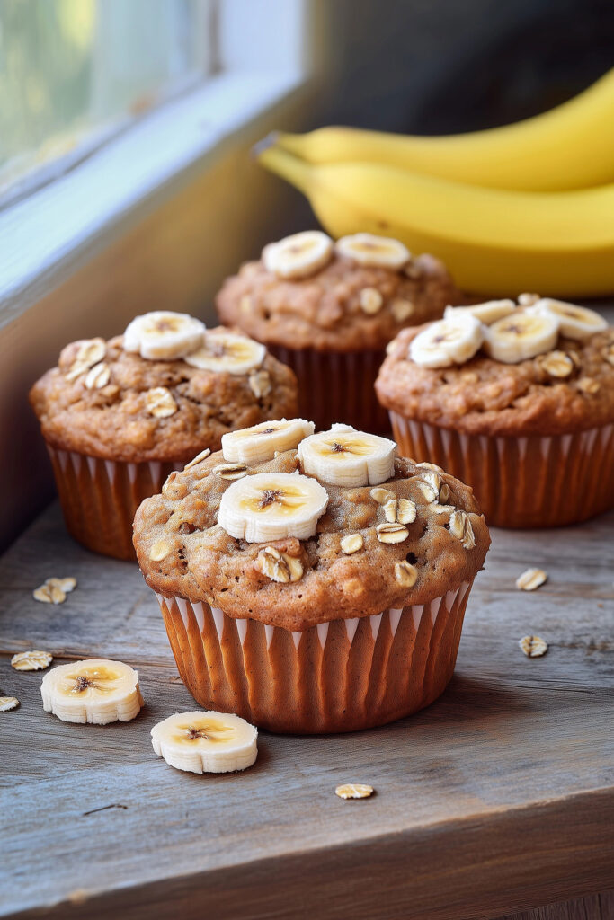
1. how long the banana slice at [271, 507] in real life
about 25mm
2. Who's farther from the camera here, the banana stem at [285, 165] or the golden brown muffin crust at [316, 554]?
the banana stem
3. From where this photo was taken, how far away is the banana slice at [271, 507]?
about 348mm
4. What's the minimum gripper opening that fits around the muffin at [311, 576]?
about 77mm
